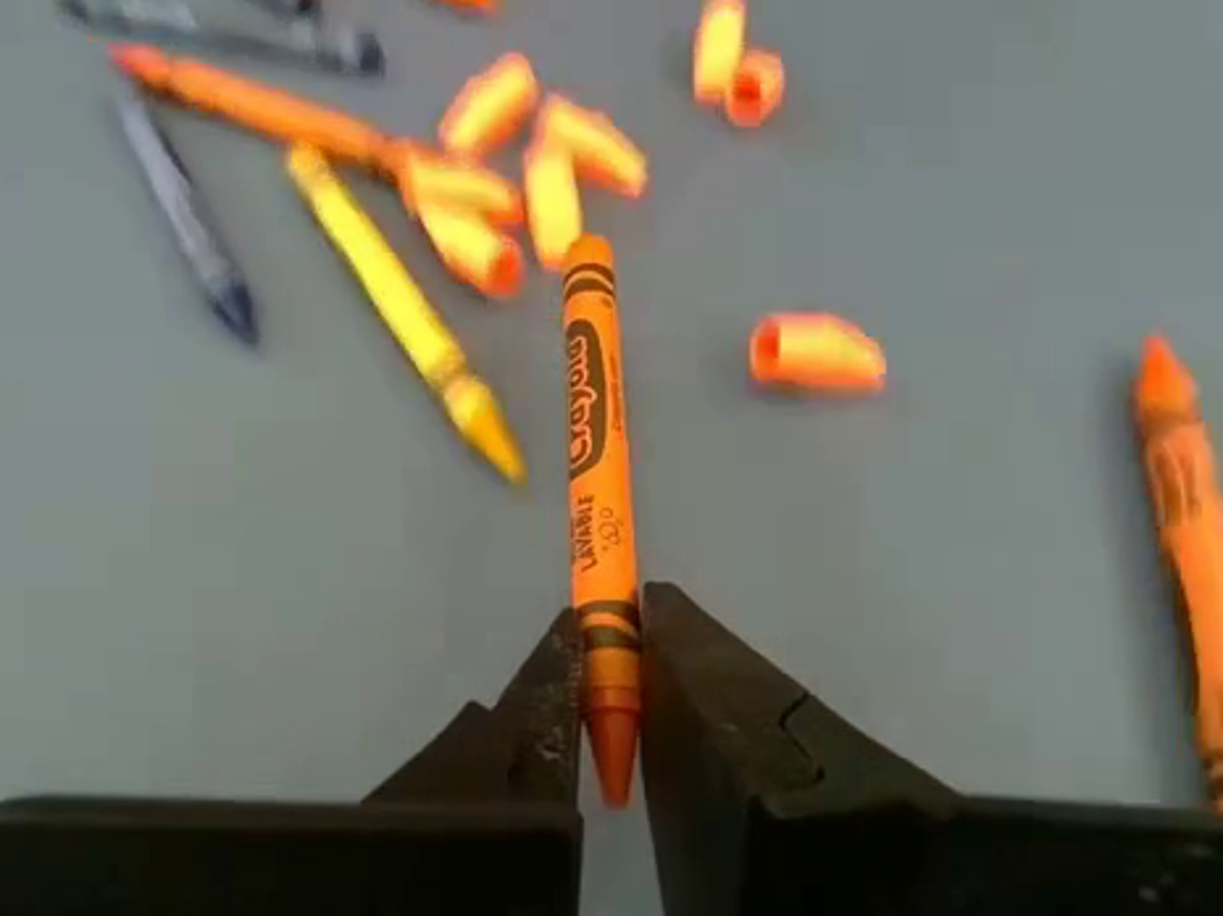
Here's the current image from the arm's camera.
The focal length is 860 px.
If you widened the canvas to add room next to the orange stub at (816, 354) on the side away from the yellow crayon at (419, 330), which edge would you extend, right or left?
Answer: Right
Suppose the orange stub and a cup placed at the exact middle of the image trade positions. Which way does the cup travel, left or right?
Answer: Right
If this photo were printed on thin paper and viewed from the back against a light, which side would the yellow crayon at (419, 330) be on, right or left?
Answer: Right
